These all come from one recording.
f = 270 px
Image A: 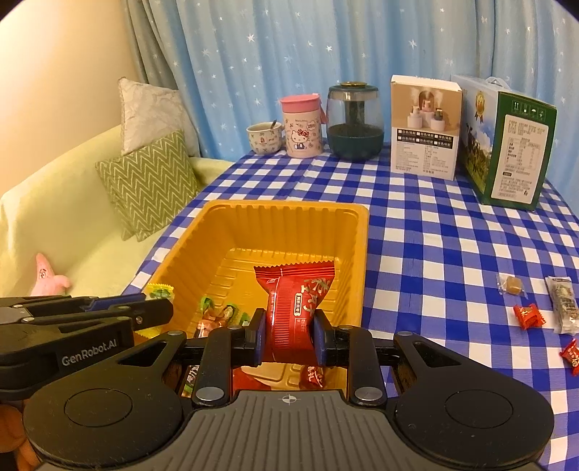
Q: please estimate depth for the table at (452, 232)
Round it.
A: 34 cm
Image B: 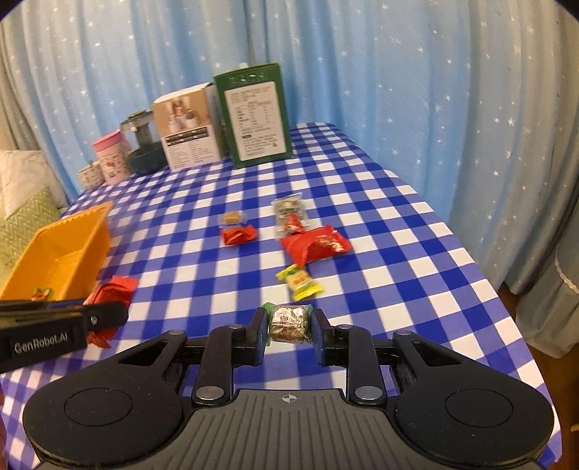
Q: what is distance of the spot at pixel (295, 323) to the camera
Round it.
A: 13 cm
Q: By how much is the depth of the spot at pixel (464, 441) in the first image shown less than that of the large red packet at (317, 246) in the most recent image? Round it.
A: 26 cm
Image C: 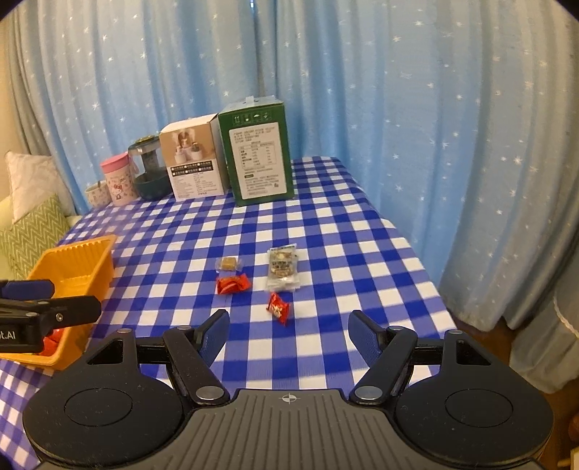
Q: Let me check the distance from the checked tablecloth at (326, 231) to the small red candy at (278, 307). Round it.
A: 19 cm
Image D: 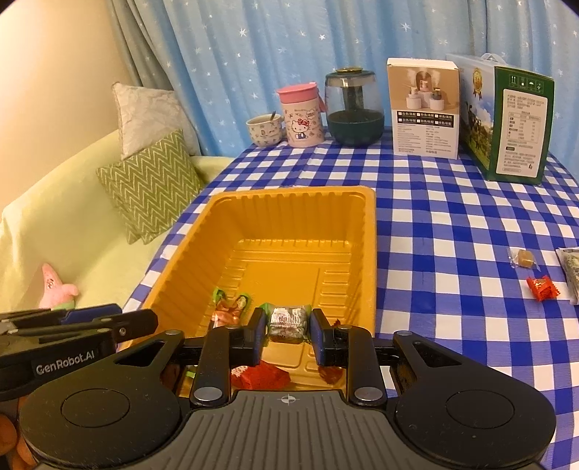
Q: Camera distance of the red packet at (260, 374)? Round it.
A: 20 cm
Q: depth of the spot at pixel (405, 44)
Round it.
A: 59 cm
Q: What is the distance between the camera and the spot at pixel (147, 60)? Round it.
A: 110 cm
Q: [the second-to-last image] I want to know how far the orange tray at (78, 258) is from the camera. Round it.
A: 41 cm
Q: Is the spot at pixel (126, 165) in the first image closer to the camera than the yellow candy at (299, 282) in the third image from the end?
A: no
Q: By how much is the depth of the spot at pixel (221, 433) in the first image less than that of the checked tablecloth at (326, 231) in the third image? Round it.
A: 41 cm
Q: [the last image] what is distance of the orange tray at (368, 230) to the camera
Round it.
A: 26 cm
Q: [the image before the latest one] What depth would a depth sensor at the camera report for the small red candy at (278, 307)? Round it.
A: 32 cm
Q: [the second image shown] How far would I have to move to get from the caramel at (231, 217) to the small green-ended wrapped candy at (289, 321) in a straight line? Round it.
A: 29 cm
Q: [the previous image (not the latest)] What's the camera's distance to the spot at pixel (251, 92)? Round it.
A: 68 cm
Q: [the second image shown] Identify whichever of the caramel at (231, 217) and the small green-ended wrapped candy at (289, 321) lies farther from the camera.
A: the caramel
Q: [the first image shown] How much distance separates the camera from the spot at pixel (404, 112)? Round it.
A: 41 cm
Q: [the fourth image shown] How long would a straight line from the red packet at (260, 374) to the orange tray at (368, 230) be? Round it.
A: 16 cm
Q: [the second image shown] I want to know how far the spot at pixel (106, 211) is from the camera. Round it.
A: 36 cm
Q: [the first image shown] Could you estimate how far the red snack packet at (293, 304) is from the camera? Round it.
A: 13 cm
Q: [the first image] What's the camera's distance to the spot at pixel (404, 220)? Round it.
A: 37 cm
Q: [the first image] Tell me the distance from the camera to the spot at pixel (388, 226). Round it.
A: 37 cm
